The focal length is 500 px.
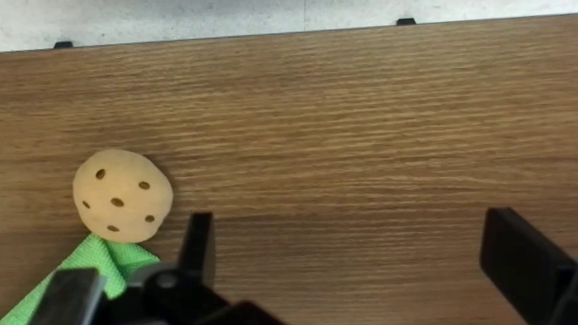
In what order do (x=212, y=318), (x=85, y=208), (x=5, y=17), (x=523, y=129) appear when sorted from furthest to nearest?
(x=5, y=17) → (x=523, y=129) → (x=85, y=208) → (x=212, y=318)

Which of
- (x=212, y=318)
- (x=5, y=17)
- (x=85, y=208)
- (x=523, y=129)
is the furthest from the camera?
(x=5, y=17)

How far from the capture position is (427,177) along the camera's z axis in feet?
1.003

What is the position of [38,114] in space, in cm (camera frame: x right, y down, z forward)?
(-15.3, -2.9, 29.9)

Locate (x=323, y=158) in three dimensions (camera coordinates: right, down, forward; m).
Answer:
(0.021, -0.003, 0.305)

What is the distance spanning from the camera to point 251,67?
0.979 ft

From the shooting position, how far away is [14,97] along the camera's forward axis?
0.297 meters

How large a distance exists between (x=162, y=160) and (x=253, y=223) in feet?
0.226

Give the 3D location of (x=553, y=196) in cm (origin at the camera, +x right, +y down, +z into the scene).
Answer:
(16.1, 2.1, 31.0)

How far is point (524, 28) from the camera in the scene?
30.0 centimetres

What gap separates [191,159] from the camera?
30.6 centimetres

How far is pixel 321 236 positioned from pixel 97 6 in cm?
92.9

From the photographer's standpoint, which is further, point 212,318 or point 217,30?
point 217,30

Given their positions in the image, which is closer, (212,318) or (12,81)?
(212,318)

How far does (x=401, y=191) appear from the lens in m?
0.307

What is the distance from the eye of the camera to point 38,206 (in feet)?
1.009

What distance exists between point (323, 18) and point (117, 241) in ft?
2.834

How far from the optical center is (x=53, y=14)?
3.418 feet

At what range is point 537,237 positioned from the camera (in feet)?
0.455

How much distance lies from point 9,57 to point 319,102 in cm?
18.8

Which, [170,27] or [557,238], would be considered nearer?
[557,238]

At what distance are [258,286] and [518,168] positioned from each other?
0.175 m

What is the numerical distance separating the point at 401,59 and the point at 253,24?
0.805 meters
